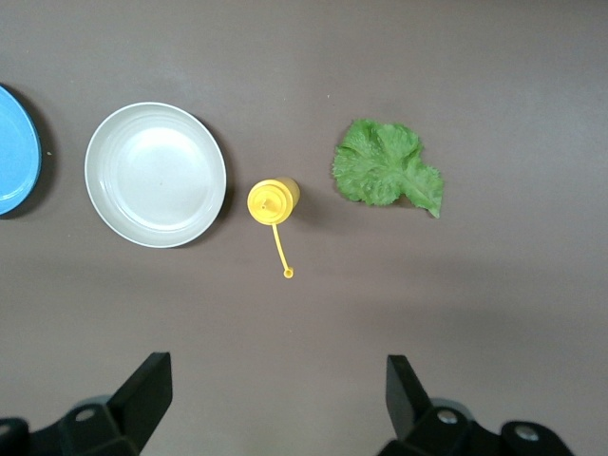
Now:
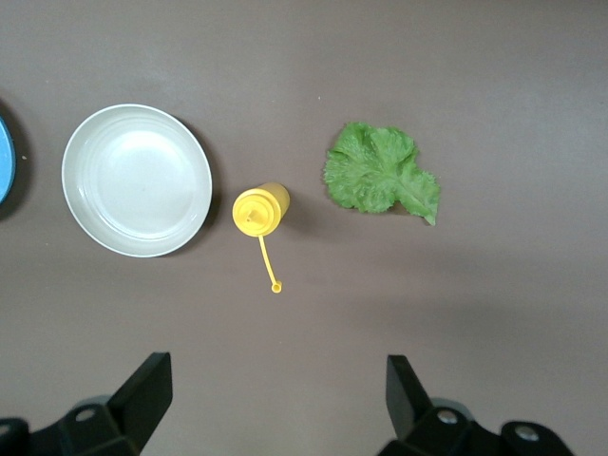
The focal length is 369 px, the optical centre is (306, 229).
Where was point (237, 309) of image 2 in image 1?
[249, 298]
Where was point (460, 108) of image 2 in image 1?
[463, 105]
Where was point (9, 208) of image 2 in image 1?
[34, 201]
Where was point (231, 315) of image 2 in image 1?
[243, 304]
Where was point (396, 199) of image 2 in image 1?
[402, 193]
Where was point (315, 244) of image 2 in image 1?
[324, 236]
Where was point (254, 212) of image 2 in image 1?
[268, 201]
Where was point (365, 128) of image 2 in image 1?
[372, 125]
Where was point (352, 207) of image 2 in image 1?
[360, 200]
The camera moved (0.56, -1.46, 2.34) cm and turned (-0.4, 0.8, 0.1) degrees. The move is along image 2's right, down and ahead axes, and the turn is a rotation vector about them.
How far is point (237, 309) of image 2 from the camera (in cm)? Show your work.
In image 1: (249, 298)
Lens distortion: small
Without the rotation = (249, 298) rotated by (0.4, -0.8, -0.1) degrees = (244, 296)
Parallax in y = 296 - 309 = -13 px
Pixels from centre = 296 - 229 = 67 px
Depth = (focal length * move down - pixels from centre * move ahead) / parallax = (369 * (-1.46) - 67 * 2.34) / (-13) = (-538.74 - 156.78) / (-13) = -695.52 / (-13) = 53.5 cm
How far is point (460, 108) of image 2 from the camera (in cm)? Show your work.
In image 1: (463, 105)
Lens distortion: small
Without the rotation = (463, 105) rotated by (0.4, -0.8, -0.1) degrees = (457, 103)
Parallax in y = 103 - 108 = -5 px, too small to triangulate
Estimated depth ~ 46.5 cm
